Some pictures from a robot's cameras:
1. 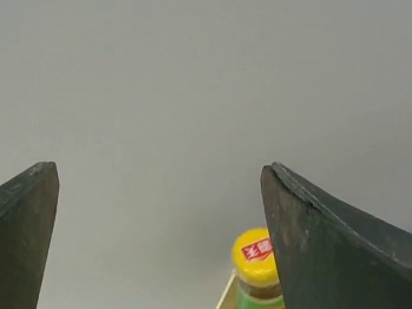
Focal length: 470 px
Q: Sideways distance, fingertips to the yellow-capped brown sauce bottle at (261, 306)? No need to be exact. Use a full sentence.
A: For the fingers to line up with the yellow-capped brown sauce bottle at (261, 306), the hand should shift 6 centimetres to the right.
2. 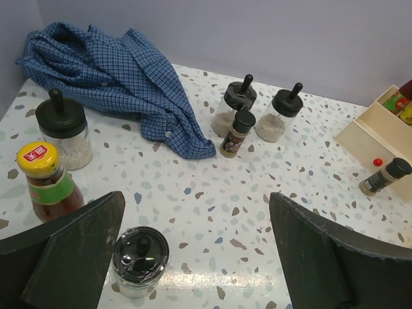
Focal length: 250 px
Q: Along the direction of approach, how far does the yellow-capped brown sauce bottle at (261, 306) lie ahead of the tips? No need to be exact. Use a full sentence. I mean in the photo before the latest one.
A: The approach-axis offset between the TCP and the yellow-capped brown sauce bottle at (261, 306) is 1 centimetre.
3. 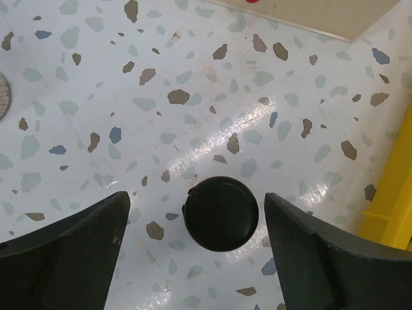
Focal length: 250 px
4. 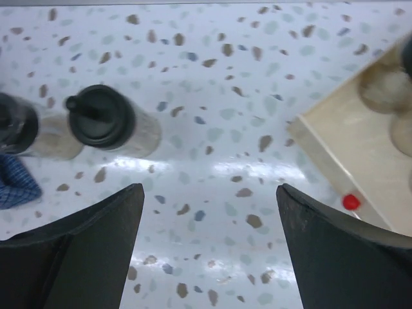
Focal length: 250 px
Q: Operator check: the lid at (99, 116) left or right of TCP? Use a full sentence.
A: The lid at (99, 116) lies to the gripper's left.
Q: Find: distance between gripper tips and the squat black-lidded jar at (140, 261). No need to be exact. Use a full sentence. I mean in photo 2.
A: The distance separating the squat black-lidded jar at (140, 261) from the fingertips is 16 centimetres.
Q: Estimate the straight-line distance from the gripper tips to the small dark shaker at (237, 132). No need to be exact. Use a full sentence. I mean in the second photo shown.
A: From the end effector fingertips to the small dark shaker at (237, 132) it is 34 centimetres.
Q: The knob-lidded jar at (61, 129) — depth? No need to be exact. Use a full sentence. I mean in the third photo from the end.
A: Along the camera's viewing axis, the knob-lidded jar at (61, 129) is 34 centimetres out.
